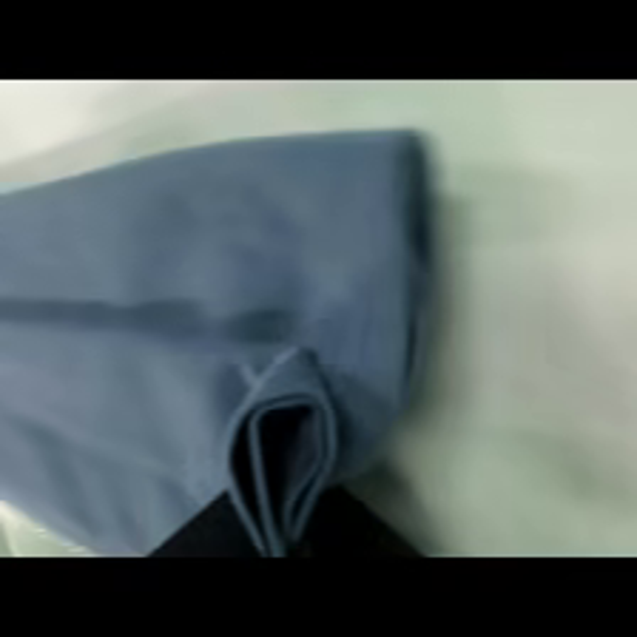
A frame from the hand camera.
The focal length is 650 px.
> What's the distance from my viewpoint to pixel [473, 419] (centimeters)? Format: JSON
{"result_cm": 16.0}
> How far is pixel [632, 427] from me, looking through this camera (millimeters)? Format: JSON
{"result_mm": 133}
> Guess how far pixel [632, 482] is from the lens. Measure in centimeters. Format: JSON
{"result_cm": 13.8}
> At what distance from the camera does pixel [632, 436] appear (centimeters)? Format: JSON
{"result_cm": 13.4}
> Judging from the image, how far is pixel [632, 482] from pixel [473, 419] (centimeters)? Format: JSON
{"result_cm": 3.6}
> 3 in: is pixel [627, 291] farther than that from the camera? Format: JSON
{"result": true}
